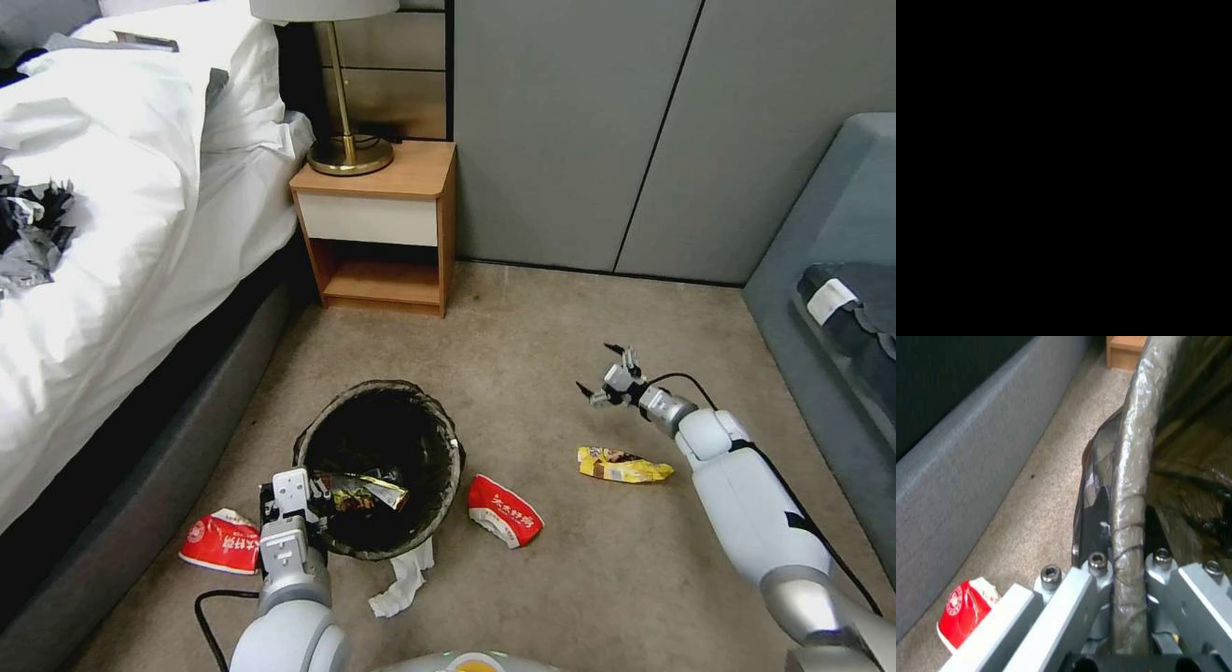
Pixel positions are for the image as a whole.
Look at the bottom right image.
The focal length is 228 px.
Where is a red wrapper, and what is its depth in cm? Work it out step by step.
Position in the image: (961, 613)
Opposite edges: (940, 637), (988, 582)
Apparent size = √((988 - 940)² + (637 - 582)²) = 73 px
Physical size ≈ 12.2 cm
Distance = focal length · physical size / apparent size = 228 · 12.2 / 73 = 38.1 cm
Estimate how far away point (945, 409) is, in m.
0.37
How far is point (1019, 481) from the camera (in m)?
0.56
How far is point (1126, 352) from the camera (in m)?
0.75
